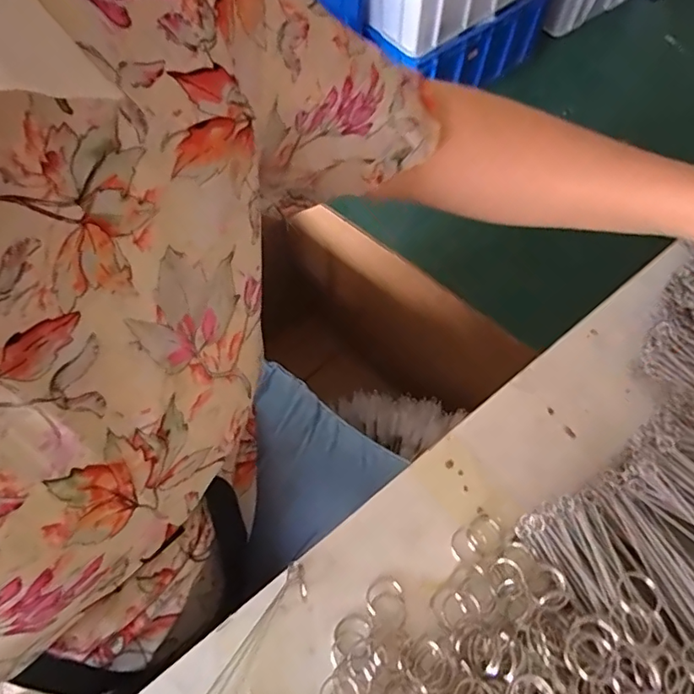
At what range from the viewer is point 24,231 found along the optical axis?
184mm

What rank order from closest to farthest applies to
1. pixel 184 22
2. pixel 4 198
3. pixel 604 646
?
pixel 4 198 < pixel 184 22 < pixel 604 646

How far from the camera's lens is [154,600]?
0.340m

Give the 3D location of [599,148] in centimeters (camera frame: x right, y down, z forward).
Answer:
(16.2, -12.7, 33.2)

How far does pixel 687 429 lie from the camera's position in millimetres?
362

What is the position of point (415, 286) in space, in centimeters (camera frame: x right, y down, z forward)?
(10.9, -9.6, 81.9)

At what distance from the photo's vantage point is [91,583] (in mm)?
247

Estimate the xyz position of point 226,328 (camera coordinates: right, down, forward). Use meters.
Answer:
(-0.063, -0.010, 0.273)

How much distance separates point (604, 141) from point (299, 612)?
1.201 ft

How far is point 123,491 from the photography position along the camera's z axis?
24.4cm

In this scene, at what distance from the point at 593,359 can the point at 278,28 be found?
342 mm

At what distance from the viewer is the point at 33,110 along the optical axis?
182mm

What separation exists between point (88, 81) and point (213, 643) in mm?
324

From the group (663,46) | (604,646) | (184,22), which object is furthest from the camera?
(663,46)

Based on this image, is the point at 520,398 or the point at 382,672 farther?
the point at 520,398

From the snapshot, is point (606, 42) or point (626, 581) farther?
point (606, 42)

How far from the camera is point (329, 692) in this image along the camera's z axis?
0.319 meters

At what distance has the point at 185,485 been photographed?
0.918ft

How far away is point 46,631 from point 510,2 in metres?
1.714

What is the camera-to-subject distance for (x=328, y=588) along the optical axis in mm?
352

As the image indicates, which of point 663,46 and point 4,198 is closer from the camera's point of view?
point 4,198

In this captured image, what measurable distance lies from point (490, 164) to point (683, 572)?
285 millimetres

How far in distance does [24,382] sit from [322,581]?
0.242 metres
